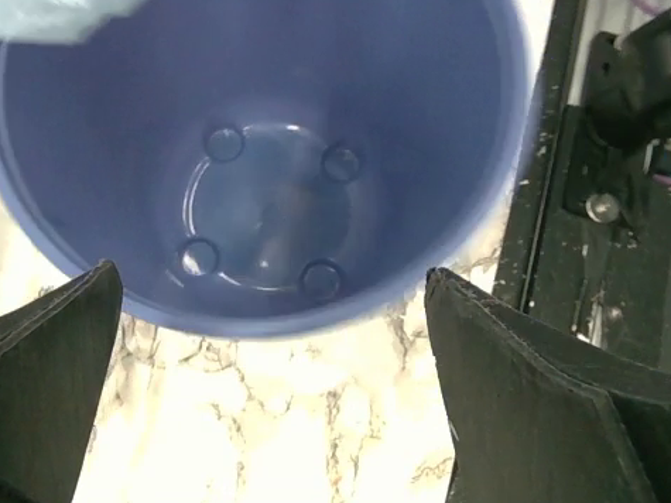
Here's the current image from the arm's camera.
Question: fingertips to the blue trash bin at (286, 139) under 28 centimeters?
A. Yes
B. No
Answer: B

